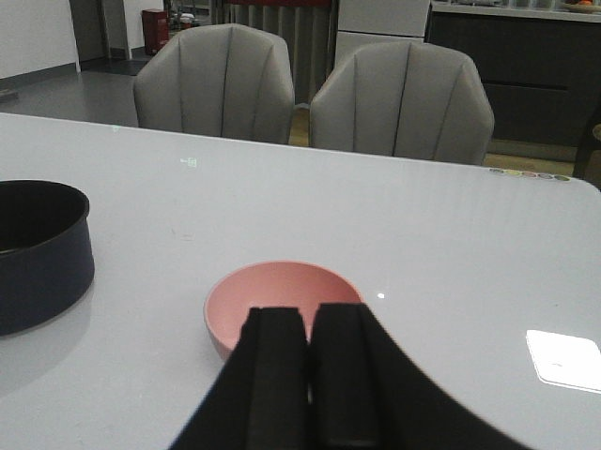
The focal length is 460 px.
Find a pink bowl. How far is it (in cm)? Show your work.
Location: (274, 283)
Edges: (206, 320), (348, 282)
Size in the image = √((348 − 206)² + (320 − 282)²) = 147 px
Real size ≈ 13.3 cm
Depth = focal length × real size / size in the image = 460 × 13.3 / 147 = 41.6 cm
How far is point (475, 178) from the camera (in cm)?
83.1
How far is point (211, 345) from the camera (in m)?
0.426
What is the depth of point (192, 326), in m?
0.447
